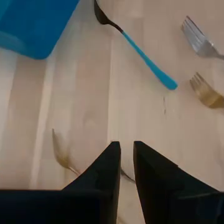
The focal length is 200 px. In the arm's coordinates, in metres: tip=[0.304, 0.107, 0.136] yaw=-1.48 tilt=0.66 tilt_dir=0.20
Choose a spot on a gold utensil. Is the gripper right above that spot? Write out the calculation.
Gold utensil: at (62, 152)
Spot straight below the gripper: (125, 165)
Error right in the picture ≈ -0.081 m
Error up in the picture ≈ 0.016 m
Picture right, in the arm's axes = (cos(yaw), sin(yaw)) = (cos(-1.48), sin(-1.48)) = (0.091, -0.996)
Picture up, in the arm's axes = (-sin(yaw), cos(yaw)) = (0.996, 0.091)
Move = error right · picture right + error up · picture up = -0.081 · (0.091, -0.996) + 0.016 · (0.996, 0.091) = (0.009, 0.082) m
Goal = tip + move = (0.304, 0.107) + (0.009, 0.082) = (0.313, 0.189) m
Length of the move = √(0.009² + 0.082²) = 0.082 m
Lined up (within 0.02 m)? 0.082 ≥ 0.02, so no
